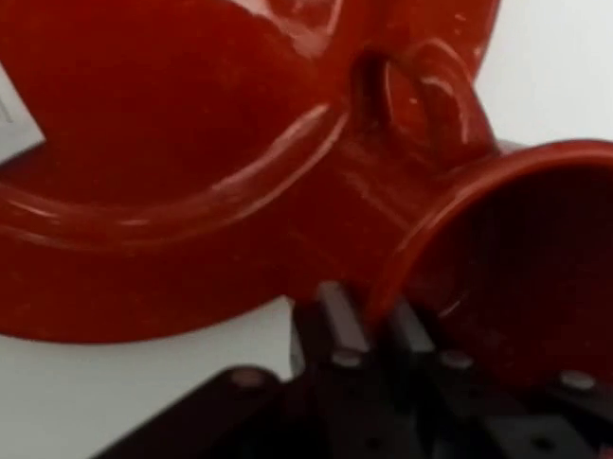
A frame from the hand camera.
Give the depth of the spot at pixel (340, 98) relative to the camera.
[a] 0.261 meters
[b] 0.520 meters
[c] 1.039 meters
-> a
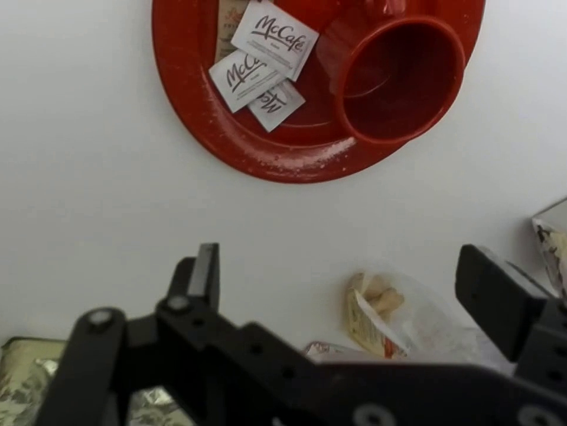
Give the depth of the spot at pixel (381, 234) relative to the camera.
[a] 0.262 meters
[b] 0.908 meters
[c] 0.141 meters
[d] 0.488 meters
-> d
